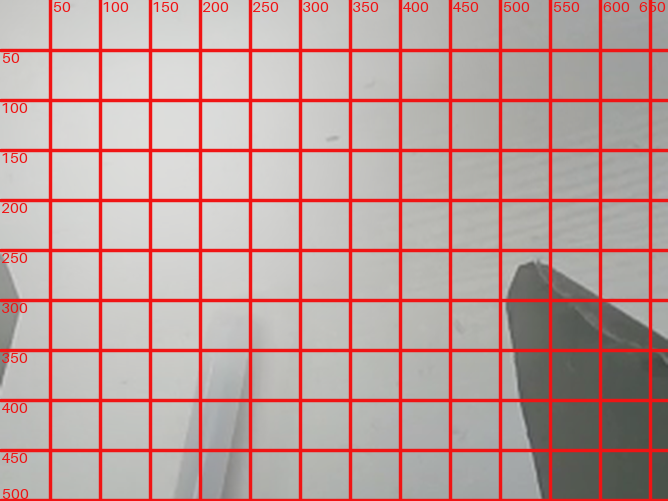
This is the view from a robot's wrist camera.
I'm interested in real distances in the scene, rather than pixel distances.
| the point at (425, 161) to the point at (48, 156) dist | 14.2 centimetres |
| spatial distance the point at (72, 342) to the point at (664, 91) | 21.4 centimetres |
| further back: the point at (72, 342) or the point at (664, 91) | The point at (72, 342) |
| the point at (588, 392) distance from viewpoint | 11.5 centimetres |
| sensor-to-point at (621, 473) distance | 10.4 centimetres |
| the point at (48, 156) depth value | 34.2 centimetres |
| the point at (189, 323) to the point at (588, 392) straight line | 21.9 centimetres |
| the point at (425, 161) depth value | 29.9 centimetres |
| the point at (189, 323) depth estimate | 31.9 centimetres |
